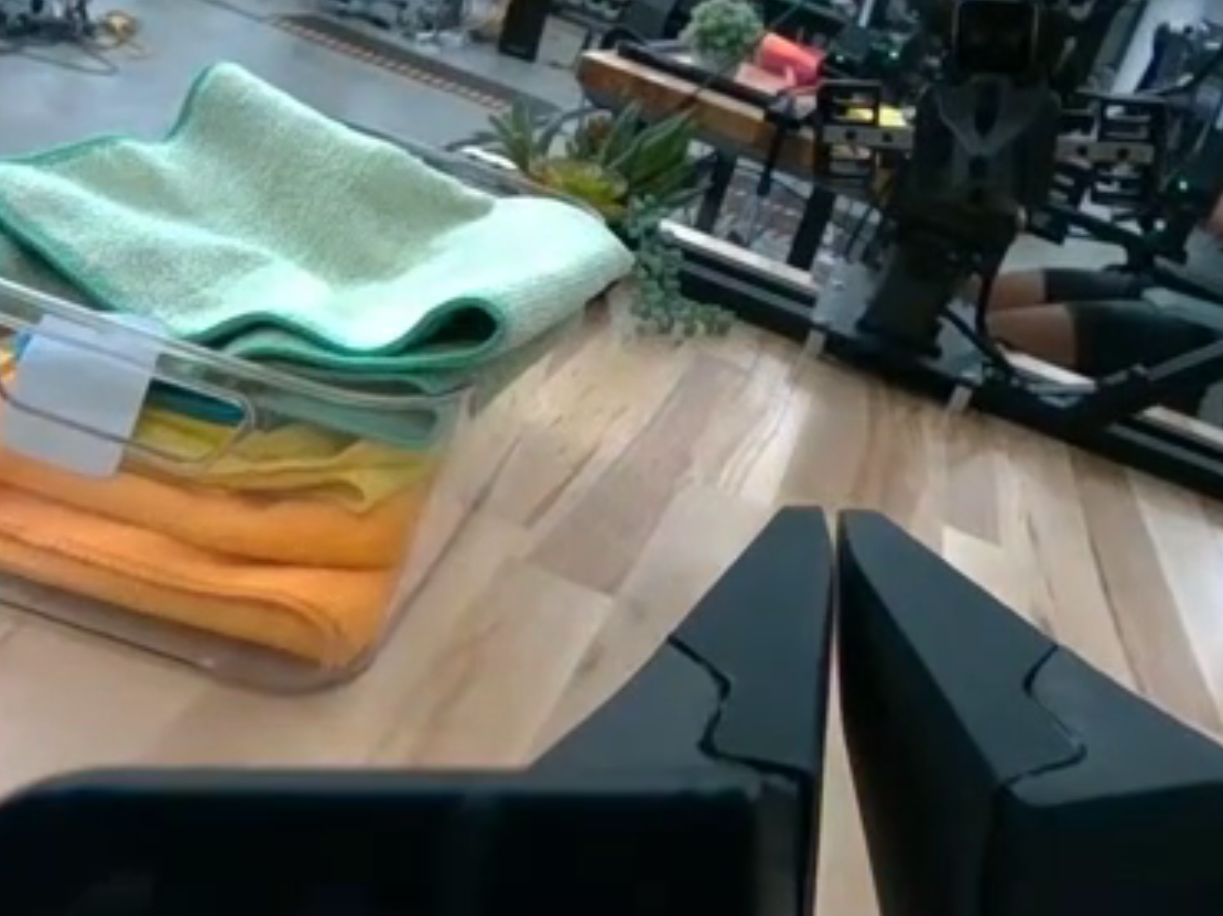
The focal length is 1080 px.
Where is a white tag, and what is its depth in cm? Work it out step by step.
Location: (87, 365)
Edge pixels: (16, 366), (141, 409)
Span in pixels = √((141 − 16)² + (409 − 366)²) = 132 px
True span ≈ 3.4 cm
Depth = focal length × true span / span in pixels = 1080 × 3.4 / 132 = 27.8 cm
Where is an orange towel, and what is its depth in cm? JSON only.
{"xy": [299, 610], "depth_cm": 31.6}
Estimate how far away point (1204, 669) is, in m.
0.52
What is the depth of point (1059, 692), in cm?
6.7
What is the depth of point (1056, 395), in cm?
77.3
